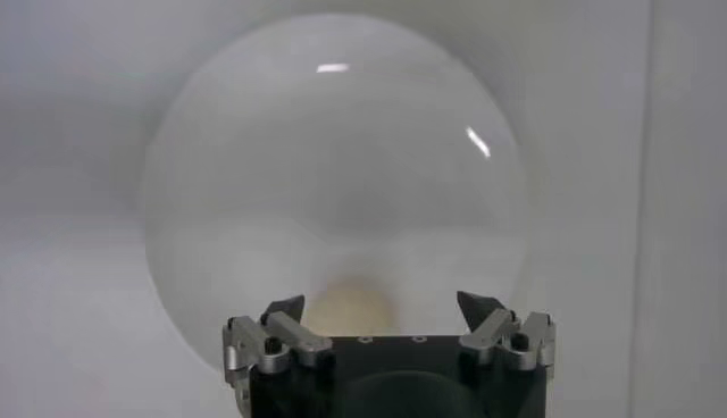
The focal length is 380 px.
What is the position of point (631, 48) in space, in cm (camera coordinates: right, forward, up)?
(26.6, 37.3, 16.9)

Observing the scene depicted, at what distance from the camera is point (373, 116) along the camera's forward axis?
315 millimetres

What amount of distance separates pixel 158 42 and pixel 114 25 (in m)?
0.032

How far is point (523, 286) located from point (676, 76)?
0.874 ft

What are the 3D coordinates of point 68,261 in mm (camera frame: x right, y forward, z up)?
(-226, 281, -35)

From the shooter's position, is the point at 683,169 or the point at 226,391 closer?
the point at 226,391

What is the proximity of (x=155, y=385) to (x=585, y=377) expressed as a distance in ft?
1.347

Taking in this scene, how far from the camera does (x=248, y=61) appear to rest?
11.00 inches

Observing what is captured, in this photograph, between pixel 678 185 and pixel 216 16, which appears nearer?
pixel 216 16

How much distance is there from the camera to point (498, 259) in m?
0.339

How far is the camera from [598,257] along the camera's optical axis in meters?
0.380

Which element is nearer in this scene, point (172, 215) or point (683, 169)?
point (172, 215)

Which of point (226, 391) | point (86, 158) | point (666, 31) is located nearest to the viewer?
point (86, 158)

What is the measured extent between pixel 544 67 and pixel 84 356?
46.7cm

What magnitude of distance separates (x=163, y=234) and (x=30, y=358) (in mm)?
137

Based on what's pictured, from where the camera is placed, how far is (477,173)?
1.088 ft

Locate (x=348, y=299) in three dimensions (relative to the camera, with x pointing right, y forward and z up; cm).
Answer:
(-1.6, 32.1, -7.1)

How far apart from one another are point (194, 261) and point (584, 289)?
36.9 cm

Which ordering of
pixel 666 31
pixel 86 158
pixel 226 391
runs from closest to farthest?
1. pixel 86 158
2. pixel 226 391
3. pixel 666 31

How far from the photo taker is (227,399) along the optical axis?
0.310 m

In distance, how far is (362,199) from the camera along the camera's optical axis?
320 millimetres

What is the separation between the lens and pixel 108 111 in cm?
28.1

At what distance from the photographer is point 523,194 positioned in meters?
0.335
